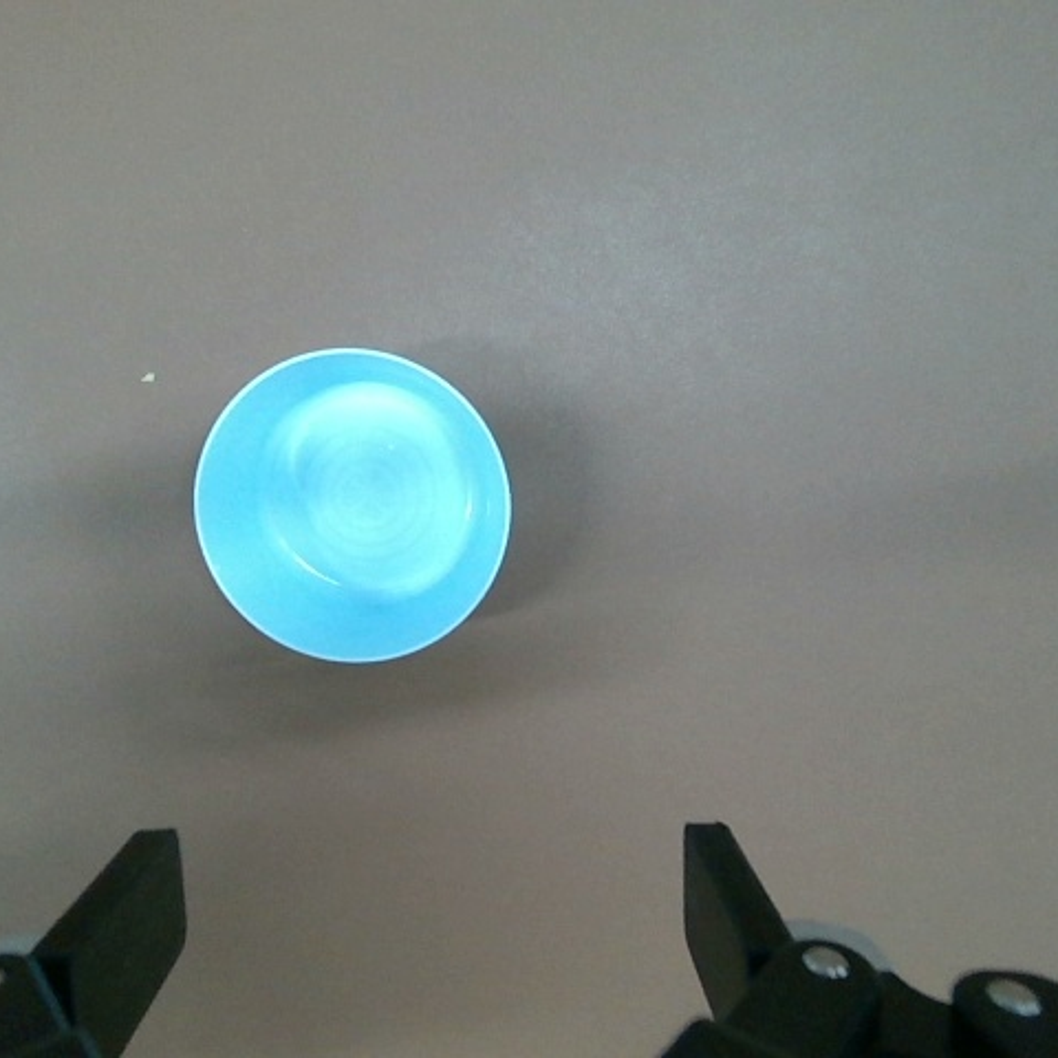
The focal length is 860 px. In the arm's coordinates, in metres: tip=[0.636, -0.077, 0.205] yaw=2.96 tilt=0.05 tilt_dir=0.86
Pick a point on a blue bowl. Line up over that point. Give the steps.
Blue bowl: at (349, 474)
Going straight down, the gripper lands at: (470, 613)
Gap right in the picture ~ -0.052 m
Gap up in the picture ~ 0.051 m
Picture right, in the arm's axes = (cos(yaw), sin(yaw)) = (cos(2.96), sin(2.96)) = (-0.984, 0.181)
Picture up, in the arm's axes = (-sin(yaw), cos(yaw)) = (-0.181, -0.984)
Move = gap right * picture right + gap up * picture up = -0.052 * (-0.984, 0.181) + 0.051 * (-0.181, -0.984) = (0.042, -0.060) m
Goal = tip + move = (0.636, -0.077) + (0.042, -0.060) = (0.678, -0.137) m
Length of the move = sqrt(0.042**2 + (-0.060)**2) = 0.073 m
Lined up before moving (within 0.02 m)? 0.073 >= 0.02, so no
